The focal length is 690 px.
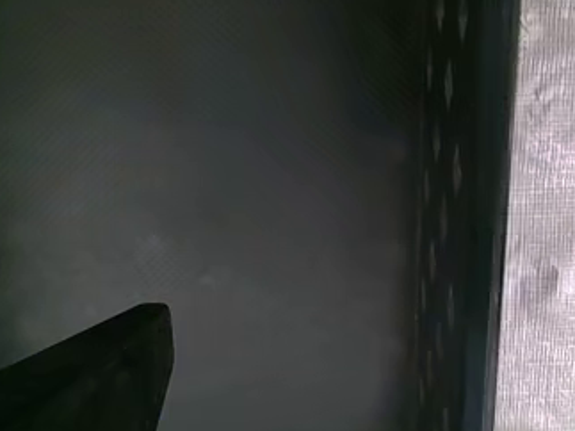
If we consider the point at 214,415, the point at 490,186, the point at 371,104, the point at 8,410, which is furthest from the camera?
the point at 214,415

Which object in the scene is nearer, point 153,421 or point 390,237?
point 153,421

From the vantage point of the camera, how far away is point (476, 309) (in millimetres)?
102

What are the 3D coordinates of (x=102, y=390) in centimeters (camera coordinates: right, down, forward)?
(-2.2, 2.1, 8.6)

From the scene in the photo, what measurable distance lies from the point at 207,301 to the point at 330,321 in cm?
2.9

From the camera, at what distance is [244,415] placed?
0.18m

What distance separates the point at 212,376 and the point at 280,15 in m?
0.09

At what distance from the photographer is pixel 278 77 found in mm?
148

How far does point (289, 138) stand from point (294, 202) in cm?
1.5

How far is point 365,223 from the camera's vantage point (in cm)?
15.6

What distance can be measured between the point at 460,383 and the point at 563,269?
0.06 meters

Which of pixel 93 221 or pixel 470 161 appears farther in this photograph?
pixel 93 221

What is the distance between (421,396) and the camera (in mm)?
160

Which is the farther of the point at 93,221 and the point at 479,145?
the point at 93,221

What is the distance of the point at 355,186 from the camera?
6.03 inches

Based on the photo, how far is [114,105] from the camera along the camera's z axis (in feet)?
0.51

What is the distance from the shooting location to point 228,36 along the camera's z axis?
0.480 feet

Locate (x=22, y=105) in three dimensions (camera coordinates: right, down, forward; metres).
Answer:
(-0.057, -0.024, 0.157)

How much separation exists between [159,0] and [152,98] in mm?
21

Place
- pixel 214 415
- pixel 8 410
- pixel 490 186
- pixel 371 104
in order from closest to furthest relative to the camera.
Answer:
pixel 8 410 < pixel 490 186 < pixel 371 104 < pixel 214 415

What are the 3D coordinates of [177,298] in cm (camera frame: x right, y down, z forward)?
(-2.6, 2.0, 16.7)

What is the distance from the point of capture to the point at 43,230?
6.52 inches
